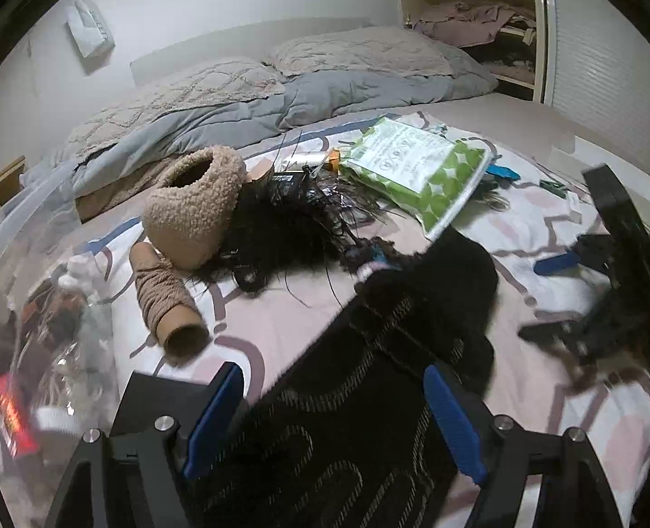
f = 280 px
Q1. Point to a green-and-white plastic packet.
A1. x=418, y=167

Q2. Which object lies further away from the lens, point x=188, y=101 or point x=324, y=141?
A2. point x=188, y=101

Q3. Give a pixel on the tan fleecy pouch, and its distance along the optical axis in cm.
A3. x=195, y=204, 25.2 centimetres

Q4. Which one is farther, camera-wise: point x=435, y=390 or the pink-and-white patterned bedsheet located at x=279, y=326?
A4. pink-and-white patterned bedsheet located at x=279, y=326

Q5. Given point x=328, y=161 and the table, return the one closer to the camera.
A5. no table in view

